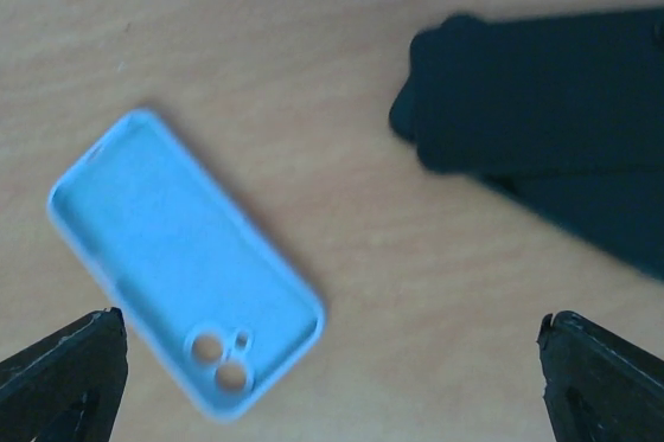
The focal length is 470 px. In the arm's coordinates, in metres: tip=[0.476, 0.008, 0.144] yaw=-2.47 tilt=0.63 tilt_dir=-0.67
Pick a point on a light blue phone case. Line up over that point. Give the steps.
Light blue phone case: pixel (174, 252)
Where the gripper would land: (378, 285)
Offset right in the picture ≈ -0.103 m
Offset up in the picture ≈ 0.015 m
Picture right, in the arm's axes = (cos(yaw), sin(yaw)) = (cos(-2.47), sin(-2.47)) = (-0.783, -0.622)
Picture up, in the arm's axes = (-sin(yaw), cos(yaw)) = (0.622, -0.783)
Move = offset right · picture right + offset up · picture up = -0.103 · (-0.783, -0.622) + 0.015 · (0.622, -0.783) = (0.090, 0.052) m
Target = tip + move = (0.476, 0.008) + (0.090, 0.052) = (0.566, 0.060) m
Length of the move = √(0.090² + 0.052²) = 0.104 m
Lined up to begin with (within 0.02 m)? 0.104 ≥ 0.02, so no
